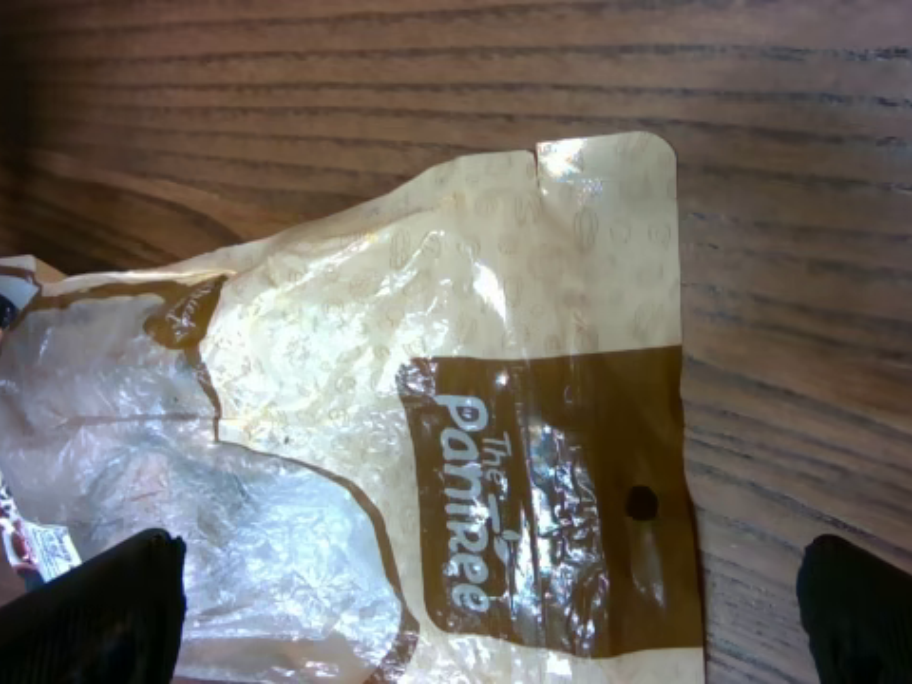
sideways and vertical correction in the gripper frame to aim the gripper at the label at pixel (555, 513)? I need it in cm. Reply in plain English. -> In the end effector's frame, pointing the fingers straight at the label at pixel (555, 513) calls for a shift of 1.1 cm to the right and 2.0 cm down.
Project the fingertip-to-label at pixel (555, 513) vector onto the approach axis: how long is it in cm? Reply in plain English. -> The forward distance from the fingertips along the tool axis to the label at pixel (555, 513) is 3.6 cm.
